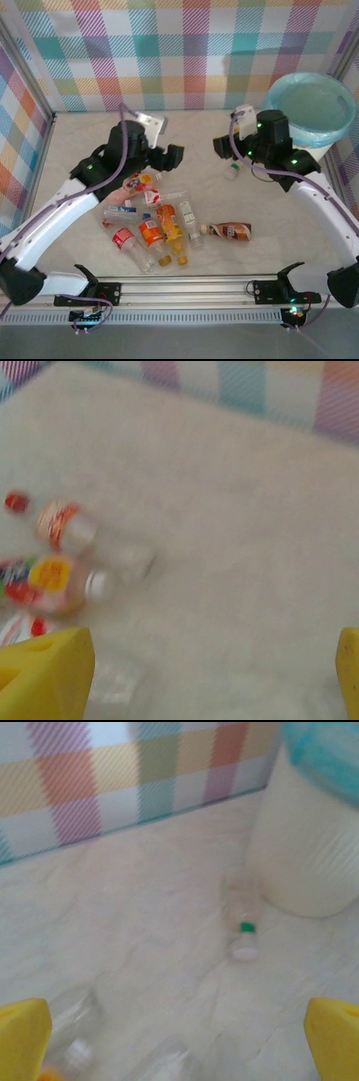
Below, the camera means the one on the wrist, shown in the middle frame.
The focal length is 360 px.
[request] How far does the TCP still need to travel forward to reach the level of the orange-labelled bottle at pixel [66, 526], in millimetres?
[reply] 310 mm
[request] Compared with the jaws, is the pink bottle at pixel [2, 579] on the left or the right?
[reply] left
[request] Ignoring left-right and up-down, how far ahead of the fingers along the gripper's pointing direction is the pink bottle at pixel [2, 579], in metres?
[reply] 0.253 m
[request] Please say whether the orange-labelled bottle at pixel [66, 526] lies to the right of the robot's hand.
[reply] no
